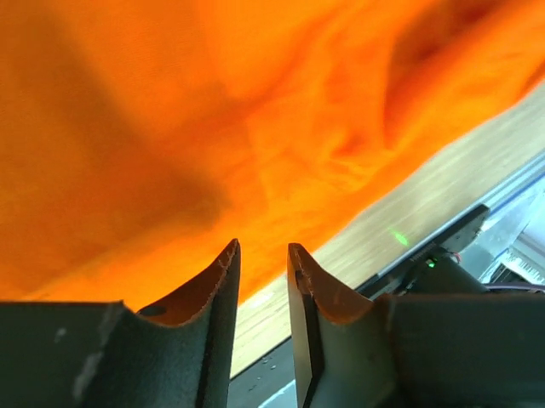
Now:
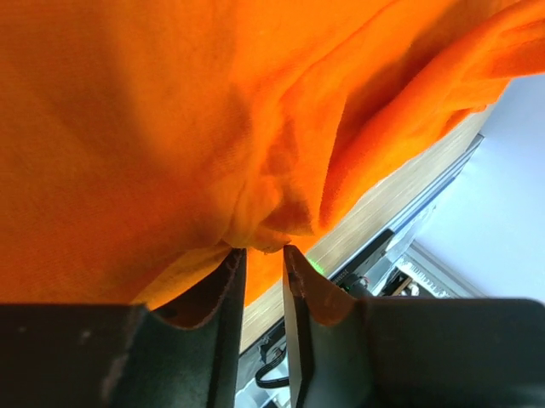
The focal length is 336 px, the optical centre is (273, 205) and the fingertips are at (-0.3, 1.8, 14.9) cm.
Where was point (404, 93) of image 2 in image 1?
[472, 28]
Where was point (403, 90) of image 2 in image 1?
[469, 26]
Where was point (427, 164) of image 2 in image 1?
[525, 129]
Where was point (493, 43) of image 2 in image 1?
out of view
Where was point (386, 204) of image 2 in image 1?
[475, 171]
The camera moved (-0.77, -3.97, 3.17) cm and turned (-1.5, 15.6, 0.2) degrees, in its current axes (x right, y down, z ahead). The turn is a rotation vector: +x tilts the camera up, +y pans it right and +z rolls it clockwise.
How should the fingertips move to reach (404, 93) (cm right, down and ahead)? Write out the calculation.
In image 1: (472, 28)
Lens distortion: small
Corrected for the turn = (472, 28) rotated by (1.5, -15.6, -0.2) degrees = (364, 36)
Shift in y = 36 - 93 = -57 px
Pixels from centre = 36 - 205 = -169 px
Depth = (focal length · move down - pixels from centre · move ahead) / shift = (336 · (-3.97) - (-169) · 3.17) / (-57) = (-1333.92 - (-535.73)) / (-57) = -798.19 / (-57) = 14.0 cm
Right of the camera = (x - centre x) · depth / focal length = (404 - 273) · 14.0 / 336 = 5.5 cm
Down from the camera = (y - centre y) · depth / focal length = (93 - 205) · 14.0 / 336 = -4.7 cm
Offset = (right, down, depth) - fingertips = (5.5, -4.7, 14.0) - (-0.3, 1.8, 14.9) = (5.8, -6.5, -0.9) cm
Is that point where the fingertips would close? no
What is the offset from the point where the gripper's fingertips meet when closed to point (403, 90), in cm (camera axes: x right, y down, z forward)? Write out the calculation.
In image 1: (469, 26)
Lens distortion: small
Corrected for the turn = (469, 26) rotated by (1.5, -15.6, -0.2) degrees = (362, 34)
Shift in y = 34 - 90 = -56 px
Pixels from centre = 34 - 205 = -171 px
Depth = (focal length · move down - pixels from centre · move ahead) / shift = (336 · (-3.97) - (-171) · 3.17) / (-56) = (-1333.92 - (-542.07)) / (-56) = -791.85 / (-56) = 14.1 cm
Right of the camera = (x - centre x) · depth / focal length = (403 - 273) · 14.1 / 336 = 5.5 cm
Down from the camera = (y - centre y) · depth / focal length = (90 - 205) · 14.1 / 336 = -4.8 cm
Offset = (right, down, depth) - fingertips = (5.5, -4.8, 14.1) - (-0.3, 1.8, 14.9) = (5.8, -6.6, -0.8) cm
Is that point where the fingertips would close? no
